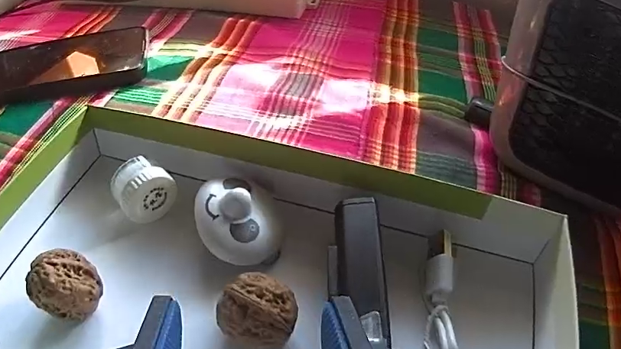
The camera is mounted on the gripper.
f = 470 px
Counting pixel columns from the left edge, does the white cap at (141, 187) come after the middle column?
no
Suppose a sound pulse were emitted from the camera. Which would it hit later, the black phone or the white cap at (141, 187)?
the black phone
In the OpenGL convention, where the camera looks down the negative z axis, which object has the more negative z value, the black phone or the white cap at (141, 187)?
the black phone
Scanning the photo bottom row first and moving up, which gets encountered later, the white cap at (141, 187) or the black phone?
the black phone
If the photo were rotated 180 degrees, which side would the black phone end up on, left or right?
right
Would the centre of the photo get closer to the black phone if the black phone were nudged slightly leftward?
no
